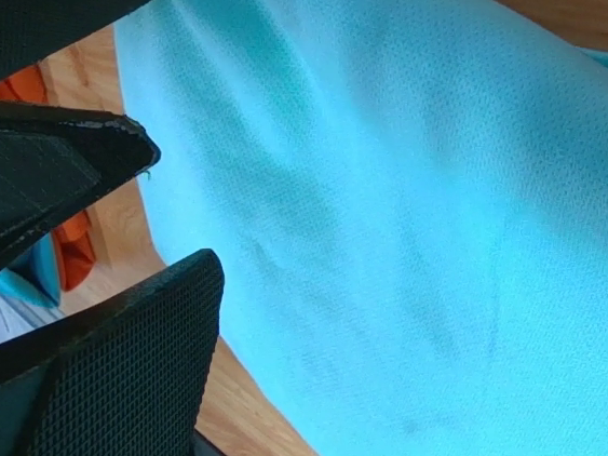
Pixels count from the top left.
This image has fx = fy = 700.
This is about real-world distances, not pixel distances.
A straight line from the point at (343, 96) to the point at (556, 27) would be 0.06 m long.
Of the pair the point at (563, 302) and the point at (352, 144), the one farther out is the point at (352, 144).
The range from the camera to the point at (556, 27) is 0.17 m.
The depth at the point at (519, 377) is 0.19 m.
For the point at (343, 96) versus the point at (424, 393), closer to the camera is the point at (343, 96).
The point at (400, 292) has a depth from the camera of 0.21 m.
